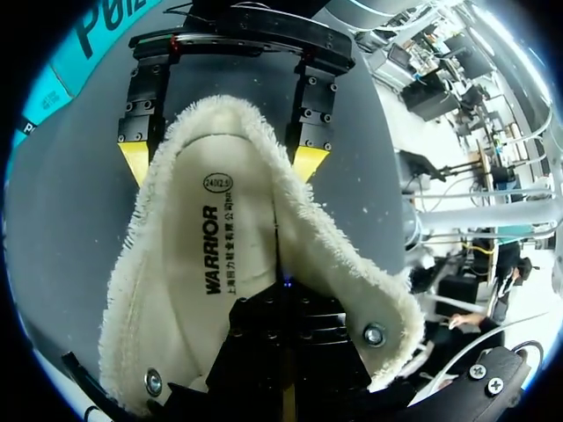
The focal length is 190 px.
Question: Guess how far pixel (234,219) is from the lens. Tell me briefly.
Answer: Roughly 10.1 centimetres from the viewpoint.

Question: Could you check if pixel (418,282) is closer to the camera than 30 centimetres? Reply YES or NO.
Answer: NO.

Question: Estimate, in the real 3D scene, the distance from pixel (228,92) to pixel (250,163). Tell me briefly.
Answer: Around 8.2 centimetres, point to point.

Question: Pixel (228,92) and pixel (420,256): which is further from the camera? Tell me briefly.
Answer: Pixel (420,256) is the farther one.

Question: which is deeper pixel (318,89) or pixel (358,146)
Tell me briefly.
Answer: Pixel (358,146) is the more distant one.

